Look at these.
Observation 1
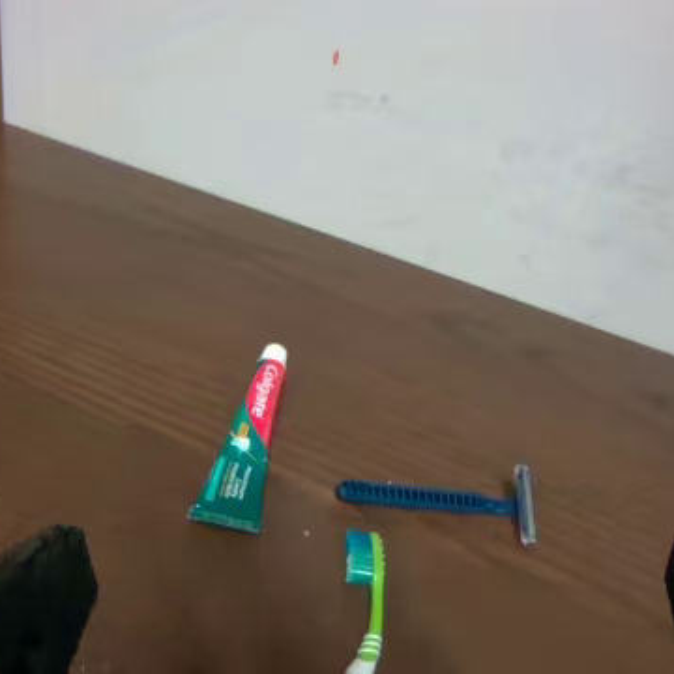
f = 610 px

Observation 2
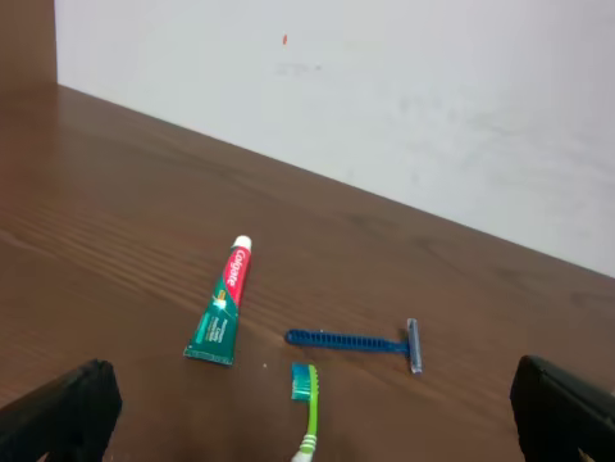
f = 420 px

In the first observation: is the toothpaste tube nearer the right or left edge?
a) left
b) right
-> a)
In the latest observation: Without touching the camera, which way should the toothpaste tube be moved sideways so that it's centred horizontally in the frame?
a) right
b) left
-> a)
